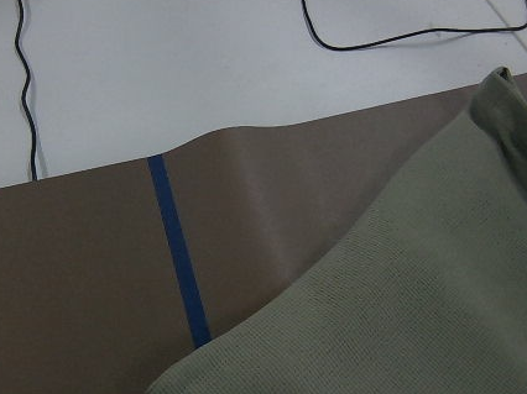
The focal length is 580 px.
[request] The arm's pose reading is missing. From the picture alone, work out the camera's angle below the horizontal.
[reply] Approx. 56 deg.
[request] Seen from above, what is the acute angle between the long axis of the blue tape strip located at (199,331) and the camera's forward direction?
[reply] Approx. 19 deg.
